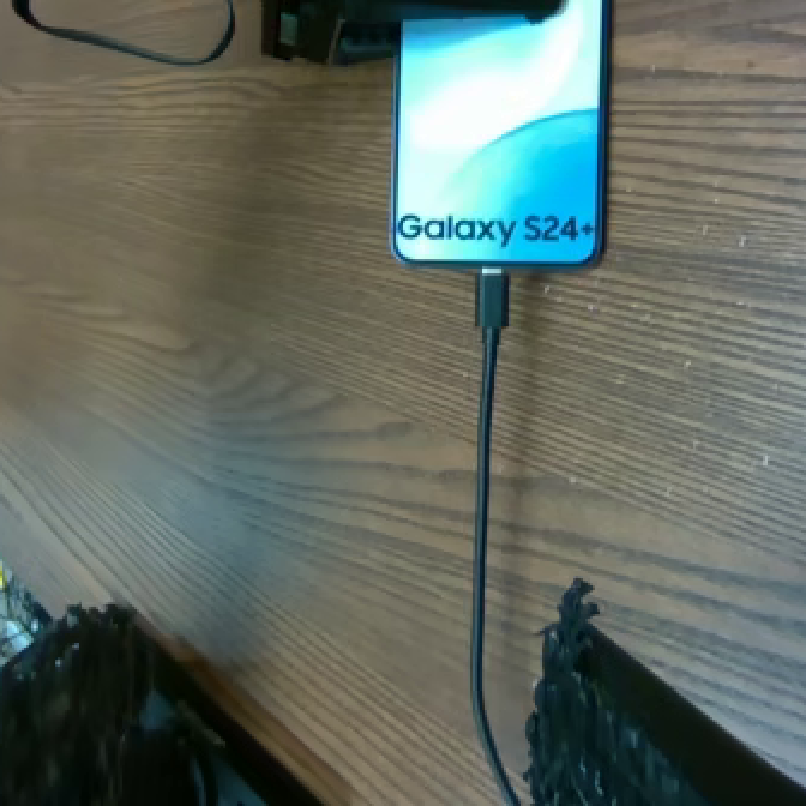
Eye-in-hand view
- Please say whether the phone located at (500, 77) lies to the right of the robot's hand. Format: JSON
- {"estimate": true}
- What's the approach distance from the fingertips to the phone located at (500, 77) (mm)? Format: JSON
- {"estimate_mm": 242}
